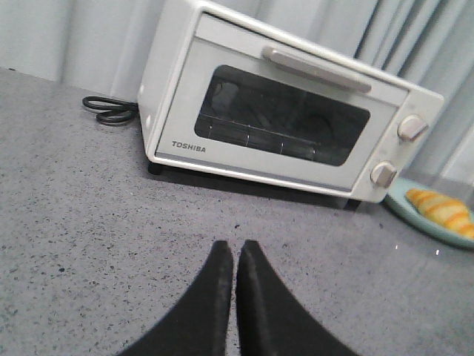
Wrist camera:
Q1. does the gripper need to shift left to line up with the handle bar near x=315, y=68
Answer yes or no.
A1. no

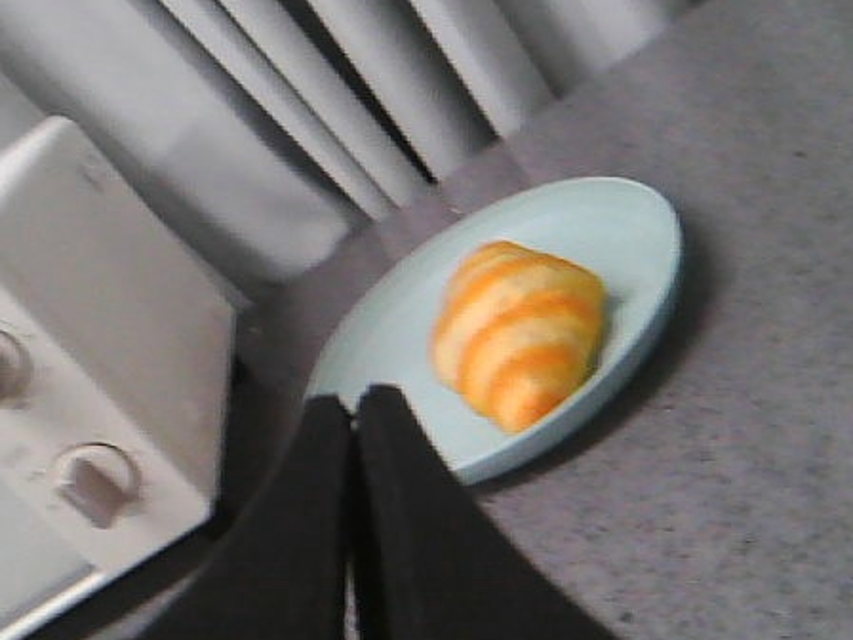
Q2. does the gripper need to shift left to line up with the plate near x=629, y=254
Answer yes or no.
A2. no

